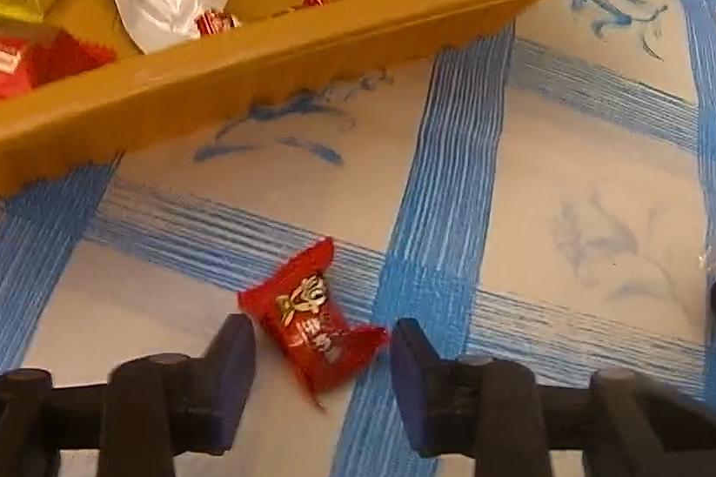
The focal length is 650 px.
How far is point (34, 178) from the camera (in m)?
0.179
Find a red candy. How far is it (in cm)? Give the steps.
Position in the image: (292, 305)
Opposite edges: (281, 267), (360, 369)
Span in the image = √((360 − 281)² + (369 − 267)²) = 129 px
True span ≈ 3.5 cm
Depth = focal length × true span / span in the image = 650 × 3.5 / 129 = 17.6 cm
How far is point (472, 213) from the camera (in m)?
0.206
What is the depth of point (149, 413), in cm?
8.1
